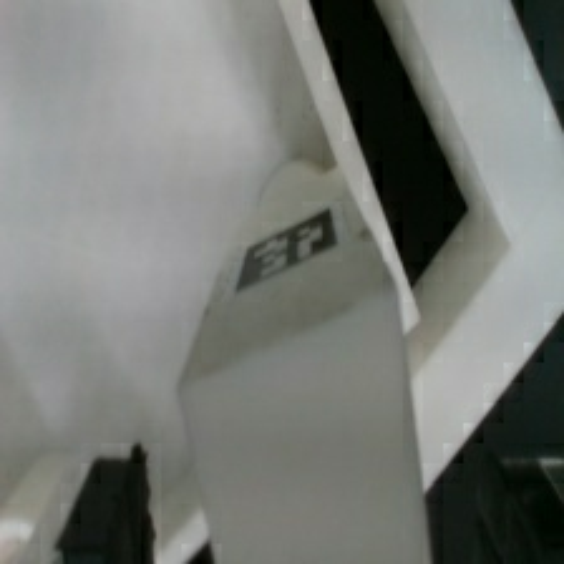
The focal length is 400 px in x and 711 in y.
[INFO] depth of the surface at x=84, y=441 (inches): 6.1
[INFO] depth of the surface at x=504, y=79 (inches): 4.2
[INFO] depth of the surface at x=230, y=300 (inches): 2.8
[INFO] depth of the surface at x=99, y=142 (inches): 5.4
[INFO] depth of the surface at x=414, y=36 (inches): 4.4
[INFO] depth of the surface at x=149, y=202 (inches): 5.5
